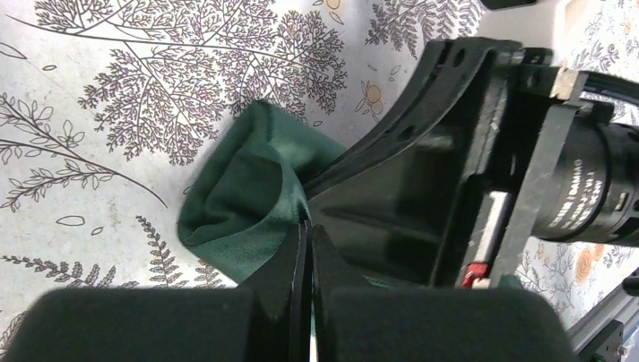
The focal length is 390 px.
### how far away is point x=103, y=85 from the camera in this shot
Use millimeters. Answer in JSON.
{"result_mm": 138}

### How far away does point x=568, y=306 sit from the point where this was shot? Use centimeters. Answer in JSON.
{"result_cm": 40.6}

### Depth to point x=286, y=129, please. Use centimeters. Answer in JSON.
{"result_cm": 16.6}

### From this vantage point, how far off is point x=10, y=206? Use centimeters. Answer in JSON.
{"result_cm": 12.6}

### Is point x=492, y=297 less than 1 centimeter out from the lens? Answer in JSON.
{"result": false}

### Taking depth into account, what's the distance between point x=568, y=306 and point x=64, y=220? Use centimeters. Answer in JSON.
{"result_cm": 46.1}

